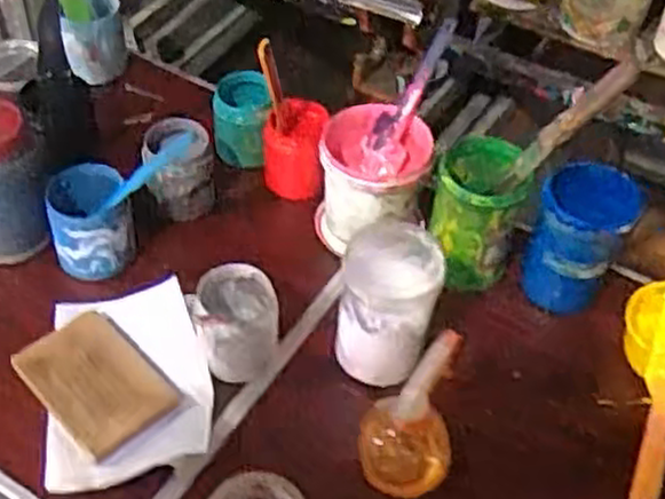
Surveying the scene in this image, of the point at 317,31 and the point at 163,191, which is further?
the point at 317,31

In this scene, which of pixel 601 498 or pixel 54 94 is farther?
pixel 54 94

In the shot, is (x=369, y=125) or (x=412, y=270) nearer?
(x=412, y=270)

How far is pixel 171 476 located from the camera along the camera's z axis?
802 mm

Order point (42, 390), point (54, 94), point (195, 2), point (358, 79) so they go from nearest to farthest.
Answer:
point (42, 390) → point (54, 94) → point (358, 79) → point (195, 2)

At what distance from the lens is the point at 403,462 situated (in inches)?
31.92

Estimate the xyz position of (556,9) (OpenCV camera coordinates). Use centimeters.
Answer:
(30.2, -32.3, 117.6)

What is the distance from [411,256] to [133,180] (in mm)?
313

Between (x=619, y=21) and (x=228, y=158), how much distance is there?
542 mm

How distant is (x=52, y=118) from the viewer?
109.5 centimetres

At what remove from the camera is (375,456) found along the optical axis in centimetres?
82.6

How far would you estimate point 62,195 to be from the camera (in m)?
0.941

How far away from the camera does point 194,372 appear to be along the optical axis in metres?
0.890

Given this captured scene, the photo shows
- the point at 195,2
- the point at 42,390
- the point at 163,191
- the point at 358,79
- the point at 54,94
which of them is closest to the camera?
the point at 42,390

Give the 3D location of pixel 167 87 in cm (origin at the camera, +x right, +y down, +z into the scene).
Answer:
(-22.1, -21.8, 115.5)

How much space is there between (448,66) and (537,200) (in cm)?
40.1

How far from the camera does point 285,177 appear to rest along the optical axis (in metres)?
1.060

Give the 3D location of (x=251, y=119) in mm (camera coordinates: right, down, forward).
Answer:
(-97, -155, 1033)

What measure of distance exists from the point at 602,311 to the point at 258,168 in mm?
444

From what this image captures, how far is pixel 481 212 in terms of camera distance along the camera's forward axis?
2.991 feet

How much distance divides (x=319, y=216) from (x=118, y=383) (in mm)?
323

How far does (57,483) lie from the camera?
0.811 meters

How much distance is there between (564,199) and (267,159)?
13.92 inches
